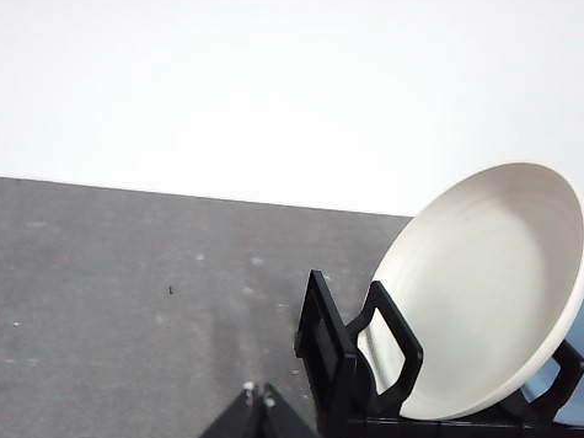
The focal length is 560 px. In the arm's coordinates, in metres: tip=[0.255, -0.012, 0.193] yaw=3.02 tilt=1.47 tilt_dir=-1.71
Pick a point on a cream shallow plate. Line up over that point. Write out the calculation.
Cream shallow plate: at (486, 271)
Spot straight below the gripper: below the picture
Offset right in the picture ≈ 0.185 m
Offset up in the picture ≈ 0.281 m
Picture right, in the arm's axes = (cos(yaw), sin(yaw)) = (cos(3.02), sin(3.02)) = (-0.993, 0.121)
Picture up, in the arm's axes = (-sin(yaw), cos(yaw)) = (-0.121, -0.993)
Move = offset right · picture right + offset up · picture up = 0.185 · (-0.993, 0.121) + 0.281 · (-0.121, -0.993) = (-0.218, -0.257) m
Target = tip + move = (0.255, -0.012) + (-0.218, -0.257) = (0.037, -0.269) m
Length of the move = √((-0.218)² + (-0.257)²) = 0.337 m
Lined up already (within 0.02 m)? 0.337 ≥ 0.02, so no
